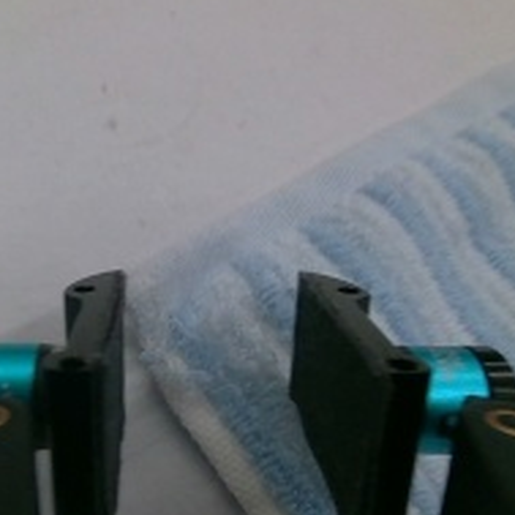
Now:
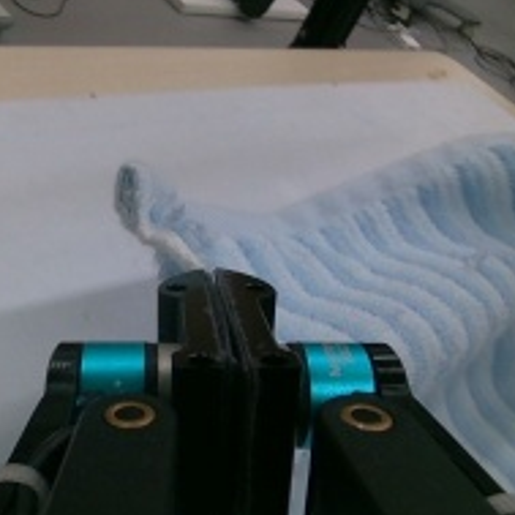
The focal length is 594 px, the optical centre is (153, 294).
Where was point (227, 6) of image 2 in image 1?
out of view
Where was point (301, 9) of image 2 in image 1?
out of view
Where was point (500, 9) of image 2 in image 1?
out of view
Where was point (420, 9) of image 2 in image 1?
out of view
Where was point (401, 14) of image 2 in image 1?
out of view
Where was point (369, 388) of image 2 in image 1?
on the gripper
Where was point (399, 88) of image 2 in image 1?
out of view
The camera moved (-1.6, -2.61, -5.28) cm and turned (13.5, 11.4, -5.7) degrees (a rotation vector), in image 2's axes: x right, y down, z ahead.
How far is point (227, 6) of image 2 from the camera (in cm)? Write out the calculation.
In image 1: out of view, so can't triangulate
Depth ≈ 216.1 cm
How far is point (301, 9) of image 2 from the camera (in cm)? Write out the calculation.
In image 1: out of view, so can't triangulate
Depth ≈ 234.2 cm
